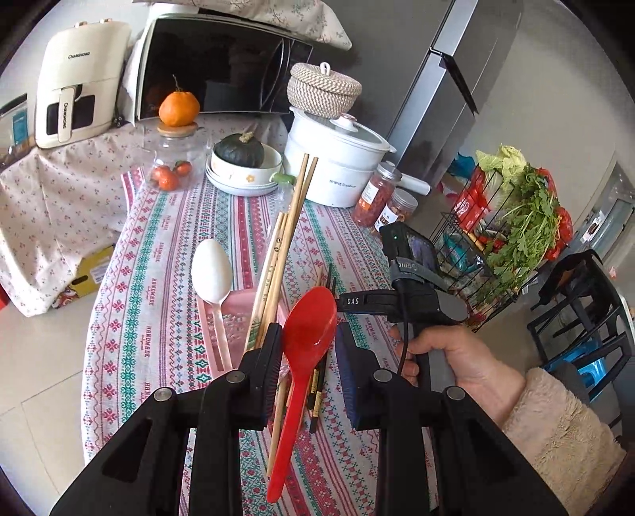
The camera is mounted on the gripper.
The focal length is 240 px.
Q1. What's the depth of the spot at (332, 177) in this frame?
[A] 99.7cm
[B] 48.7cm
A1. B

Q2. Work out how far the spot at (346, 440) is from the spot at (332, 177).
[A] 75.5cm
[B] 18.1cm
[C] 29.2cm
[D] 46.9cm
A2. D

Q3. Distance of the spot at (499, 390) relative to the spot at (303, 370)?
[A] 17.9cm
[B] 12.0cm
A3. A

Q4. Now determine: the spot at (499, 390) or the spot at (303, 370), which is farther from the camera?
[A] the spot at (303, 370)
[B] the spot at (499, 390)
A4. B

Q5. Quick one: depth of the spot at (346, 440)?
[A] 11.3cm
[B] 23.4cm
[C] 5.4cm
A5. B

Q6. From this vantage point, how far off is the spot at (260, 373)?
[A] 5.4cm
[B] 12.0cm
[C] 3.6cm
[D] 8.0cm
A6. D

